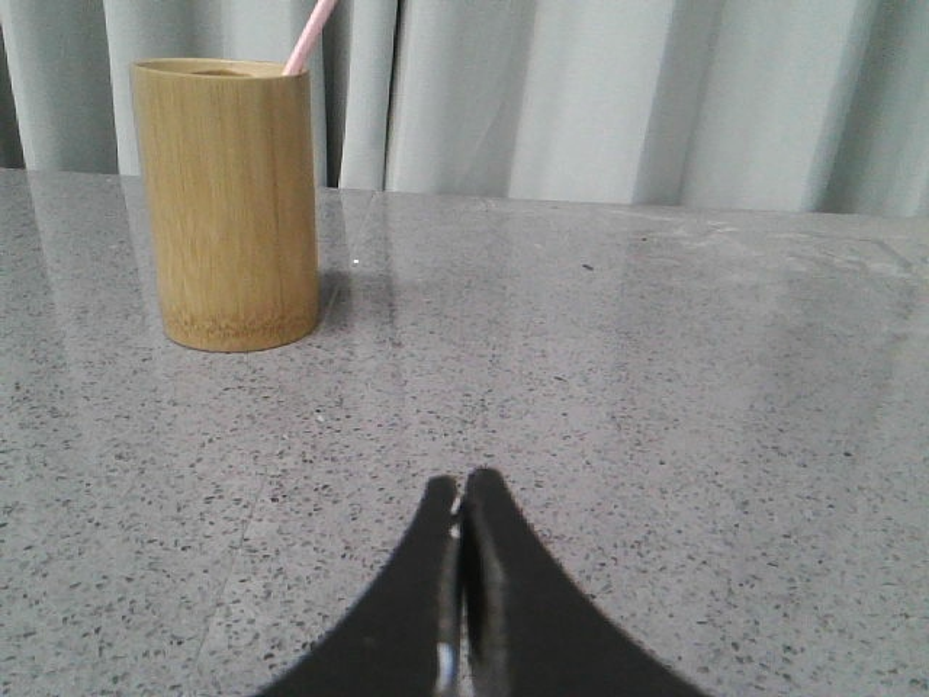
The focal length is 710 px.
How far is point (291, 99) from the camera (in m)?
0.31
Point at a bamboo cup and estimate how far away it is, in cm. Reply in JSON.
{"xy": [227, 201], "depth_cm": 31.3}
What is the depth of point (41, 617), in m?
0.20
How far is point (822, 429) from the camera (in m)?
0.32
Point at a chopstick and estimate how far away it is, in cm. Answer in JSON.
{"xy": [308, 35], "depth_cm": 33.8}
